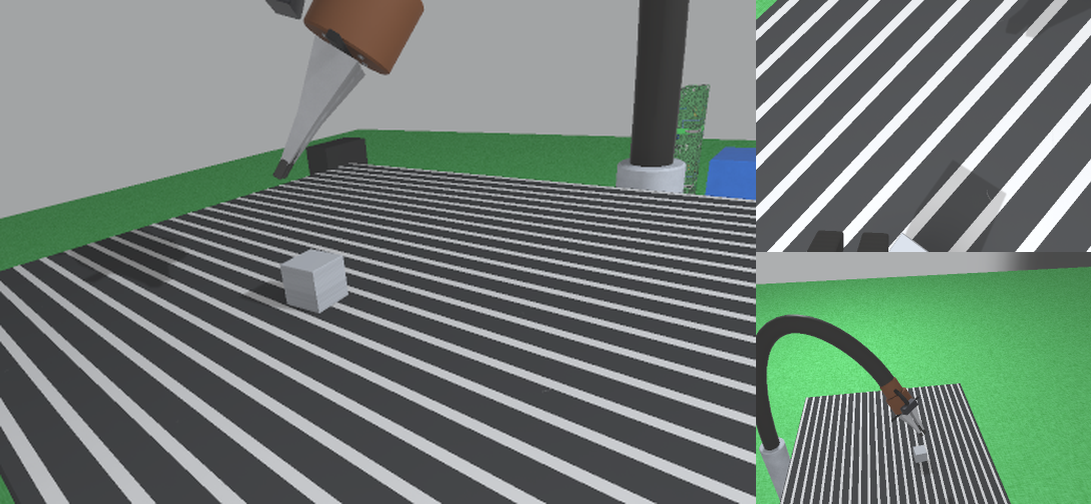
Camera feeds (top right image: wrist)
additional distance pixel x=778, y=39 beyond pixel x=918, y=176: 2.6 inches
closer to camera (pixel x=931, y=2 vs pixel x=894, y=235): pixel x=894, y=235
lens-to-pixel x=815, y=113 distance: 11.6 inches
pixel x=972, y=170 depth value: 10.2 inches
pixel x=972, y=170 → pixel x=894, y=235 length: 2.7 inches
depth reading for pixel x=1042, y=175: 9.8 inches
